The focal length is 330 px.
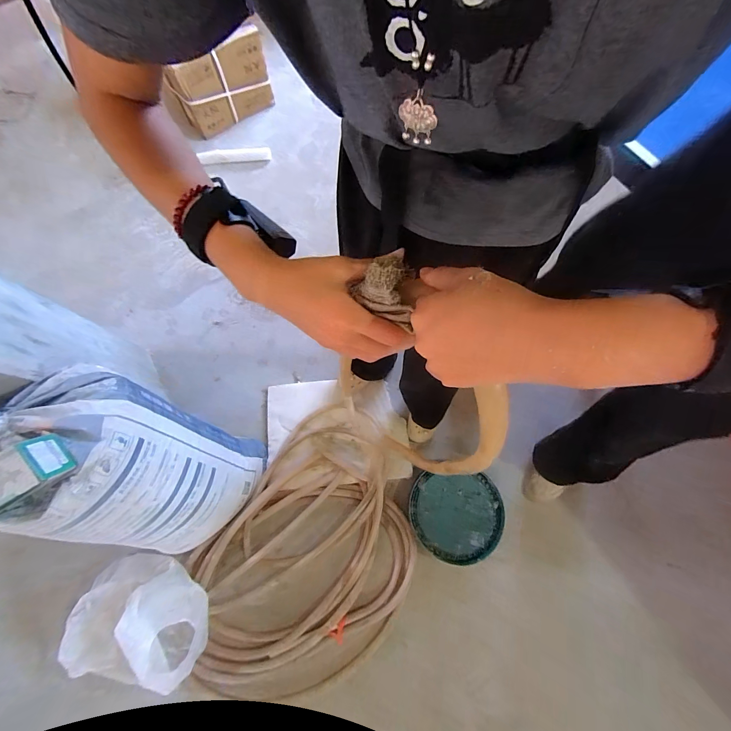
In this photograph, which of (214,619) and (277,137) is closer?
(214,619)

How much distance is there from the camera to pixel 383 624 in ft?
3.196

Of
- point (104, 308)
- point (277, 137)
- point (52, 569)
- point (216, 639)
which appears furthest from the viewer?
point (277, 137)

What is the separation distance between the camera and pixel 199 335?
1243 mm

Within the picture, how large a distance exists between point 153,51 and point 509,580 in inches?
52.83

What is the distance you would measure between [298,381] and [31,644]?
1.063 metres

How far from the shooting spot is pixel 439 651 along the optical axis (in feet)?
3.168

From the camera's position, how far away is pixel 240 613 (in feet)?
3.175

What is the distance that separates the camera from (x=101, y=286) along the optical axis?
1277 millimetres

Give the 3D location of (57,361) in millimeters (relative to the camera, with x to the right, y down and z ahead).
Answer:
(-757, -11, 800)

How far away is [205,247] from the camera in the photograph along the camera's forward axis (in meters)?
0.266

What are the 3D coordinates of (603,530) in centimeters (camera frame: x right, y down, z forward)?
(84.0, 58.2, 115.0)

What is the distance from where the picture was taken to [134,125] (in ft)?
0.863

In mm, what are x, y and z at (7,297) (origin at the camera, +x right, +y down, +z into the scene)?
(-821, -155, 746)

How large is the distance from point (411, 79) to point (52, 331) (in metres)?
1.039

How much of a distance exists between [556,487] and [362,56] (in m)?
1.210

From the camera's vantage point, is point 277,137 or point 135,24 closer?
point 135,24

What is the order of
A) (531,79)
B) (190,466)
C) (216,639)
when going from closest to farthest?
(531,79), (190,466), (216,639)

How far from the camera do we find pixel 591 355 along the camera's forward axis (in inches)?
6.36

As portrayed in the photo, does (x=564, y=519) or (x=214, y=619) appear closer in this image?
(x=214, y=619)

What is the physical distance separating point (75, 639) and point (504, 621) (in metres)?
1.194

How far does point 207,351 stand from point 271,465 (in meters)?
0.504

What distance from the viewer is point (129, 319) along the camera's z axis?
125.4cm
